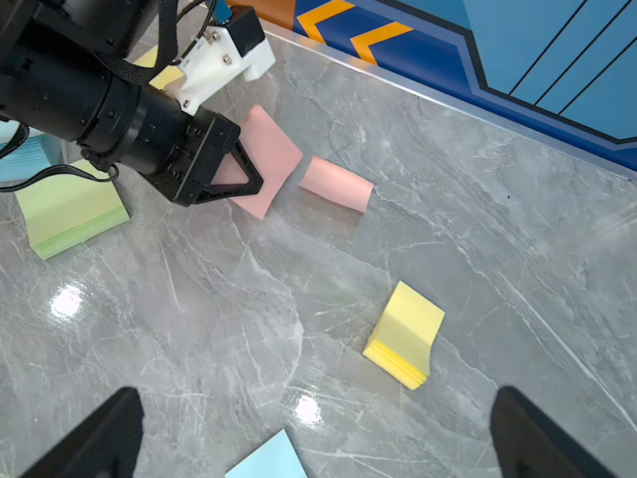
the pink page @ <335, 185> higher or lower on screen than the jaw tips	higher
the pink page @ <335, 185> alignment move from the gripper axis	right by 1.6 centimetres, down by 8.6 centimetres
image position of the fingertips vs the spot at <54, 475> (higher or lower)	higher
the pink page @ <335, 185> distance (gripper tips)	32.2 centimetres
